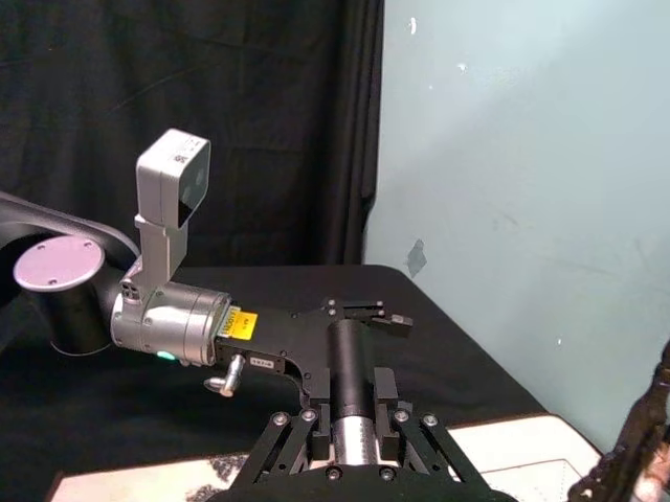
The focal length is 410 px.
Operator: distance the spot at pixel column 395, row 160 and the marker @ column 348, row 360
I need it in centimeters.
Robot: Approximately 71.5 centimeters.
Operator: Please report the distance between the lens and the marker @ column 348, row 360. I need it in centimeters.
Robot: Approximately 15.4 centimeters.
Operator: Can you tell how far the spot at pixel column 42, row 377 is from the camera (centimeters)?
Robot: Approximately 43.2 centimeters.
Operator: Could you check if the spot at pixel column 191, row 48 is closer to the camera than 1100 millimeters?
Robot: Yes.
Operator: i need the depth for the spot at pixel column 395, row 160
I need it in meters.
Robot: Approximately 0.823 meters.
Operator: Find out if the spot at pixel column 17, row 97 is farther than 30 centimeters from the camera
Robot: Yes.
